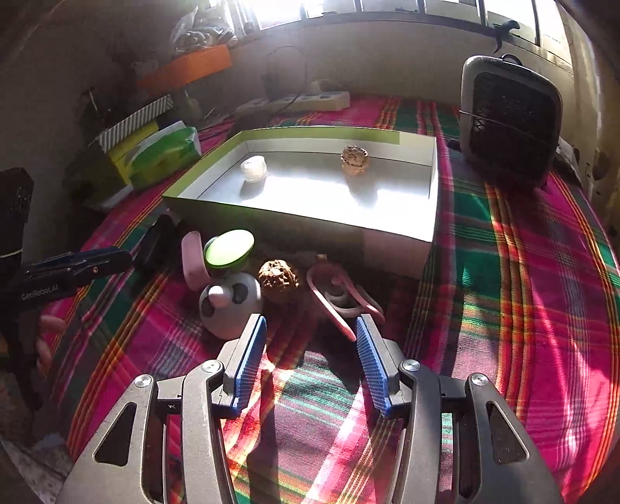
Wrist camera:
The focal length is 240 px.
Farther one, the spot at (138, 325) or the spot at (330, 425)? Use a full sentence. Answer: Of the spot at (138, 325) and the spot at (330, 425), the camera is farther from the spot at (138, 325).
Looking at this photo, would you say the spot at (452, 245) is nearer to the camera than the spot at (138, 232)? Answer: Yep
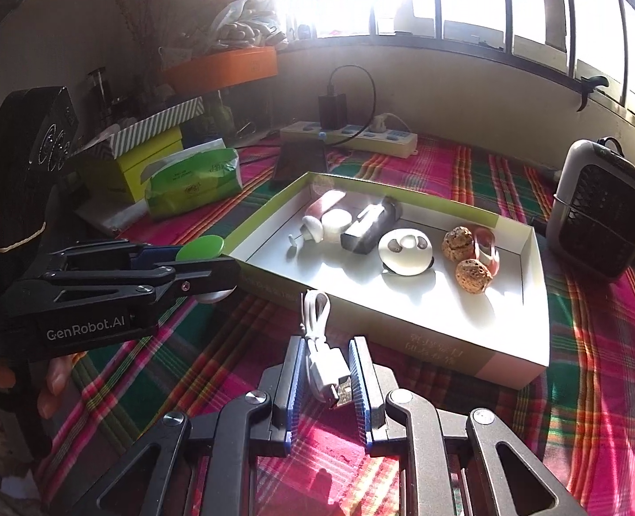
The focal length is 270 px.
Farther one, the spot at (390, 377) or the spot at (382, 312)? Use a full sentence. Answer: Of the spot at (390, 377) and the spot at (382, 312), the camera is farther from the spot at (382, 312).
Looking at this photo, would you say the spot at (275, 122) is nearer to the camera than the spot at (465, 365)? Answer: Nope
